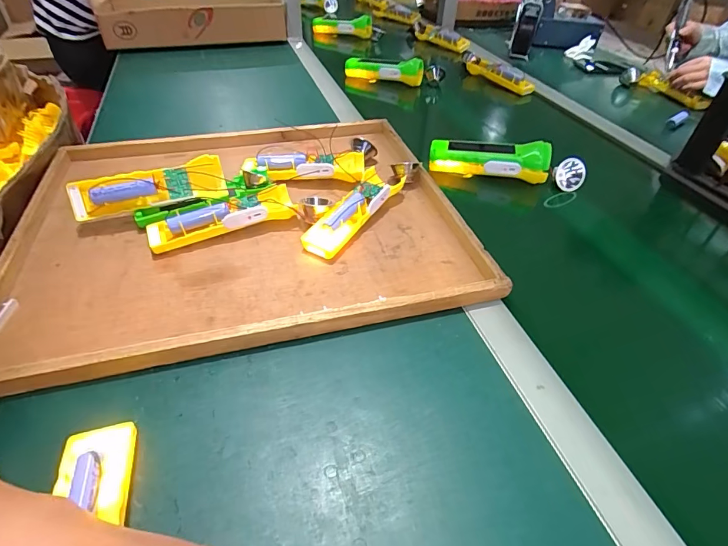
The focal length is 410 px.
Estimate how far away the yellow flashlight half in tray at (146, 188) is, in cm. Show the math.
Edge pixels: (71, 206), (223, 174)
True span ≈ 18.0 cm
Apparent span = √((223 - 71)² + (206 - 174)²) = 155 px
Distance from the camera = focal length · true span / apparent span = 410 · 18.0 / 155 = 47.6 cm
